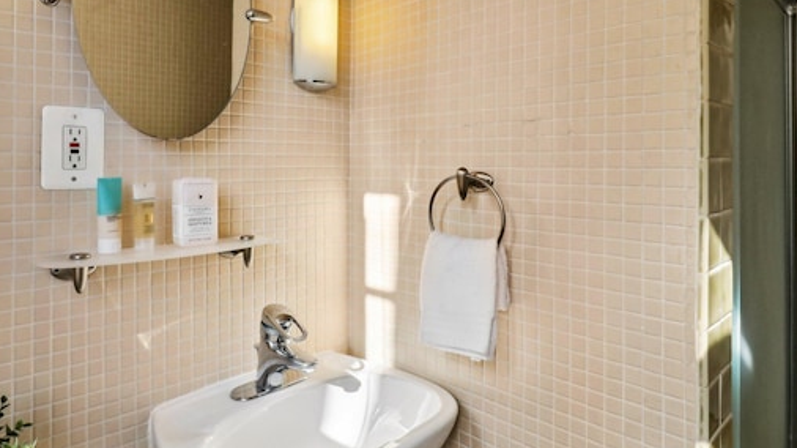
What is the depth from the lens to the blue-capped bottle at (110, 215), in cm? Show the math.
Edge pixels: (109, 176), (109, 254)
Actual size parallel to the image plane ≈ 15.3 cm
Size in pixels = 254 - 176 = 78 px
Focal length ≈ 540 px
Depth = focal length · actual size / size in pixels = 540 · 15.3 / 78 = 105.9 cm
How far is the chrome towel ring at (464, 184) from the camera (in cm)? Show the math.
Edge pixels: (427, 208), (506, 208)
Actual size parallel to the image plane ≈ 18.9 cm
Size in pixels = 506 - 427 = 79 px
Depth = focal length · actual size / size in pixels = 540 · 18.9 / 79 = 129.2 cm
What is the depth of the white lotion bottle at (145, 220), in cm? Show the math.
Edge pixels: (143, 181), (143, 250)
Actual size parallel to the image plane ≈ 14.4 cm
Size in pixels = 250 - 181 = 69 px
Depth = focal length · actual size / size in pixels = 540 · 14.4 / 69 = 112.7 cm
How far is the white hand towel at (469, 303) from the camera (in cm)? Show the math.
Edge pixels: (463, 237), (464, 356)
Actual size parallel to the image plane ≈ 27.4 cm
Size in pixels = √((464 - 463)² + (356 - 237)²) = 119 px
Depth = focal length · actual size / size in pixels = 540 · 27.4 / 119 = 124.3 cm
